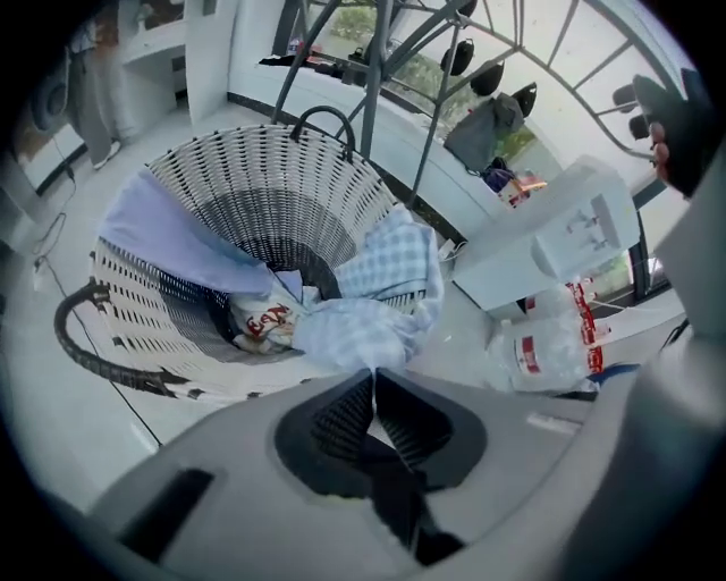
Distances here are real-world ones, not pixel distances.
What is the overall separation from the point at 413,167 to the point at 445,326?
0.81 metres

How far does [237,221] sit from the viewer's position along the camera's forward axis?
13.54 inches

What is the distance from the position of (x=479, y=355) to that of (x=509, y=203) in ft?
2.64

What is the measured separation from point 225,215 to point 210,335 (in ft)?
0.87

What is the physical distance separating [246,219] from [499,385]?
1.32 metres

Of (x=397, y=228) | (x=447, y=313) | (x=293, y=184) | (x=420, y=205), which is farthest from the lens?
(x=420, y=205)

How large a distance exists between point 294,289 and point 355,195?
35.0 centimetres

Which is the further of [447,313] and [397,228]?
[447,313]

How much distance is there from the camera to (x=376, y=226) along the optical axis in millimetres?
255

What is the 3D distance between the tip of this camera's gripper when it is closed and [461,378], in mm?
814

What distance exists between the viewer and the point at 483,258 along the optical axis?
67.2 centimetres

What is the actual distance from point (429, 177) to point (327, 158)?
2.365ft

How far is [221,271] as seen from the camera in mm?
296

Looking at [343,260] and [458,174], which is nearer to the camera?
[343,260]

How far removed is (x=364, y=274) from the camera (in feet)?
0.84

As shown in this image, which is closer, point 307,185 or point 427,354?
point 307,185

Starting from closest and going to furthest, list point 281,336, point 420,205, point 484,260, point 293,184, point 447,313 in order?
point 293,184, point 281,336, point 484,260, point 447,313, point 420,205

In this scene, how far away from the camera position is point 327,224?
37.6 cm

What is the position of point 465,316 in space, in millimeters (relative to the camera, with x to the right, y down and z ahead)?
(501, 151, 810)

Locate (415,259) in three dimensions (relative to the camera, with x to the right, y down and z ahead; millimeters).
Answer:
(56, -33, 197)

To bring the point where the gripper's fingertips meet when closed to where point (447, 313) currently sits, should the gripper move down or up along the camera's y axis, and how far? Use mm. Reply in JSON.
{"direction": "down", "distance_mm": 76}

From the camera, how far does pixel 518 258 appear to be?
556mm

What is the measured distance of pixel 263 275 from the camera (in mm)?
427

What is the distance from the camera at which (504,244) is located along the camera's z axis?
583mm

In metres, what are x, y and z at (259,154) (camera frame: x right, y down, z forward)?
(-0.207, -0.250, 0.244)

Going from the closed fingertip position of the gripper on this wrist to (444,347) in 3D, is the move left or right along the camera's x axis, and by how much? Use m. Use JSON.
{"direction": "right", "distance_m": 0.332}

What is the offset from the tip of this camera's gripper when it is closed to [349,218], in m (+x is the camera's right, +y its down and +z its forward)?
(-0.044, -0.187, 0.210)
